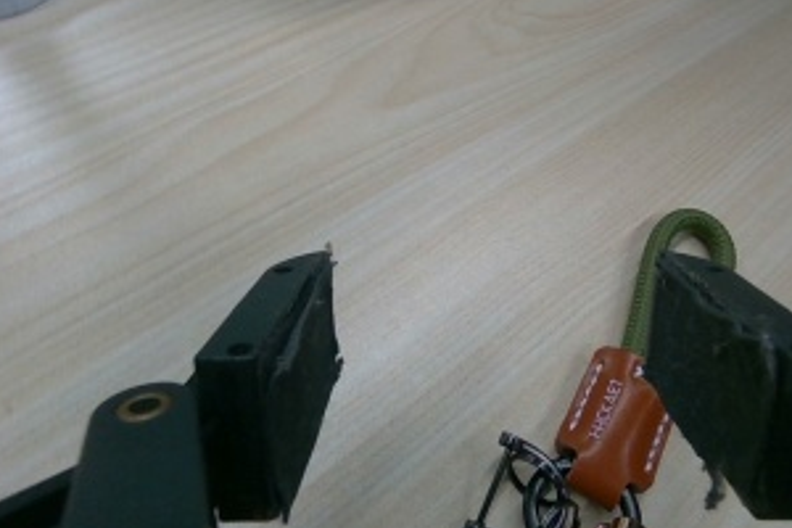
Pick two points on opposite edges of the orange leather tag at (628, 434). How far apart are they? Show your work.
Real size ≈ 2.3 cm
Edge pixels: (571, 409), (660, 449)
Size in pixels = sqrt((660 - 571)^2 + (449 - 409)^2) = 98 px
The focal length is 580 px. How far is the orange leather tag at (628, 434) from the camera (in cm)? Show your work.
Depth = focal length * real size / size in pixels = 580 * 2.3 / 98 = 13.6 cm
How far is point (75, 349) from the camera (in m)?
0.143
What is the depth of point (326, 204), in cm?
17.9
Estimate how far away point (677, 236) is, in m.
0.190
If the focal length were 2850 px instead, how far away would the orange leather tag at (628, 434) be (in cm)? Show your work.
Depth = focal length * real size / size in pixels = 2850 * 2.3 / 98 = 66.9 cm
